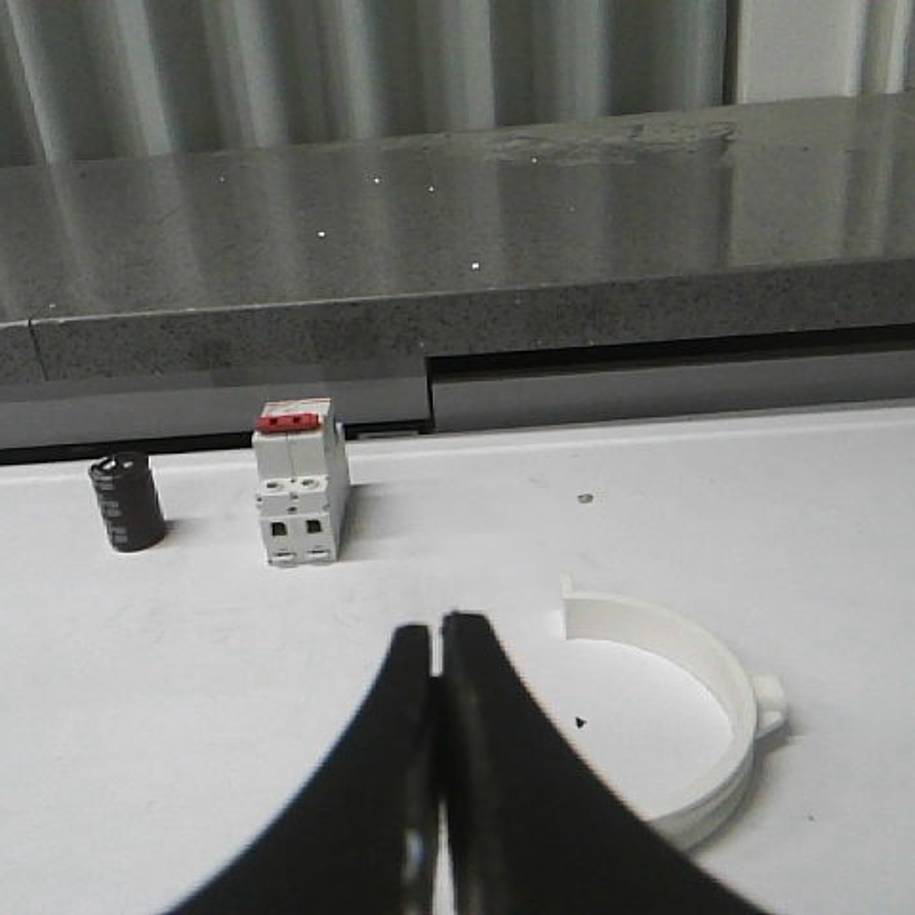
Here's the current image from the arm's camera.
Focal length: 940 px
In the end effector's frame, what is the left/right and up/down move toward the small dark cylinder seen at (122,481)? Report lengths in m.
Left 0.164 m and down 0.120 m

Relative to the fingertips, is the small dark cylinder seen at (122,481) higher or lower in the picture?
Higher

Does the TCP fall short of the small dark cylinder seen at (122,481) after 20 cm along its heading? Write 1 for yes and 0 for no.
1

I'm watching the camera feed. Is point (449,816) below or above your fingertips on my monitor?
Below

